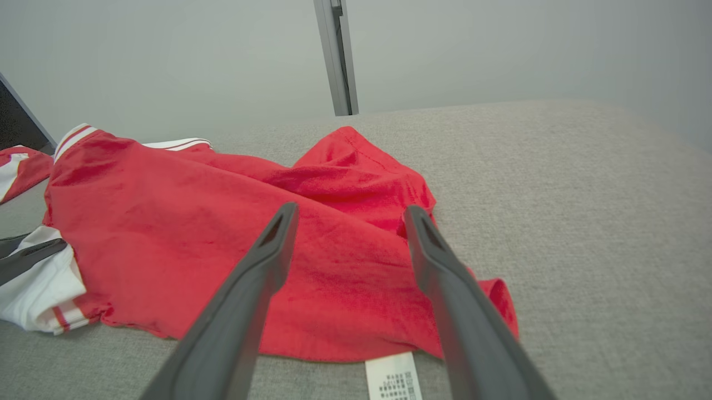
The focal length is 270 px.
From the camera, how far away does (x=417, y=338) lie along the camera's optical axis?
0.13 m

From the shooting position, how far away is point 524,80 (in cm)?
60.5

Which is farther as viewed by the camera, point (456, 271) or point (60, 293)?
point (60, 293)

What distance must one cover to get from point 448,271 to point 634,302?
152 millimetres

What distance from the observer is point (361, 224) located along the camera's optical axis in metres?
0.16

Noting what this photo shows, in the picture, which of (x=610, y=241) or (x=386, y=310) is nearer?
(x=386, y=310)

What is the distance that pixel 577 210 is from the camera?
0.20 m

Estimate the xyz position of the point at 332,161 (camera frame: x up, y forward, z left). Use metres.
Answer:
(0.032, 0.242, 0.020)

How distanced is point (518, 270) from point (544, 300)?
0.02 meters

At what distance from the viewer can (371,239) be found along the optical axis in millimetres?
153

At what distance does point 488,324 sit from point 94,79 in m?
1.04

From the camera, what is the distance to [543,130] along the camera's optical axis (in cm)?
29.7

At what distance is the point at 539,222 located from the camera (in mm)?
195

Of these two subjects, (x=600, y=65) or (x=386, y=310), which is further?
(x=600, y=65)

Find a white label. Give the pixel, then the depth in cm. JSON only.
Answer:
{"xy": [394, 377], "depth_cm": 13.3}

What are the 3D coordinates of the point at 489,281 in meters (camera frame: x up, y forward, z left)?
(-0.046, 0.145, -0.073)

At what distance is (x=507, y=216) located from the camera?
0.663 feet

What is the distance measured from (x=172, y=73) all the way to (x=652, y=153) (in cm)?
90.7
